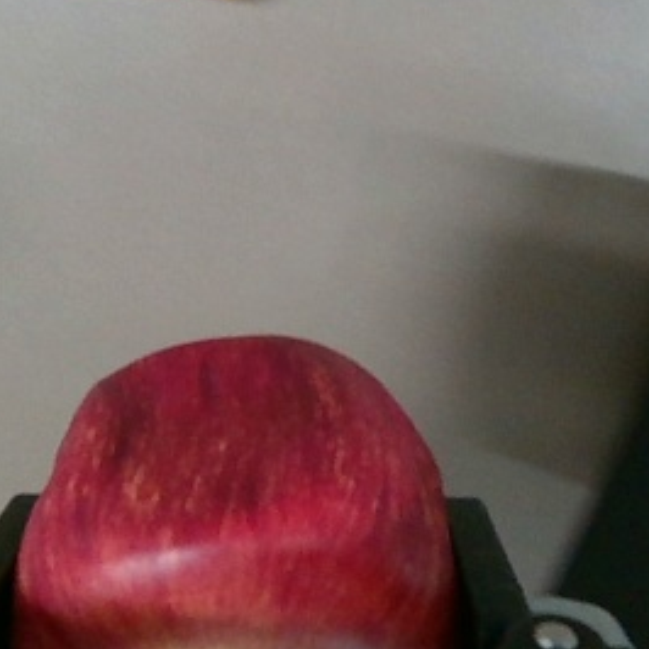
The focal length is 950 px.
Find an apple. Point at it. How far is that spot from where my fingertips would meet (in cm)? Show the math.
Where the fingertips would meet: pixel (246, 570), depth ≈ 16.4 cm
Apple: pixel (235, 616), depth ≈ 11.1 cm
Forward = object depth − fingertip depth = 11.1 − 16.4 = -5.3 cm
Right of the fingertips ≈ 0.2 cm
Down from the fingertips ≈ -1.5 cm
Straight-line distance = √(forward² + right² + down²) = √((-5.3)² + 0.2² + (-1.5)²) = 5.5 cm
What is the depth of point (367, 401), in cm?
14.1
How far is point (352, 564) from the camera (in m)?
0.116
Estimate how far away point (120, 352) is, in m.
0.460
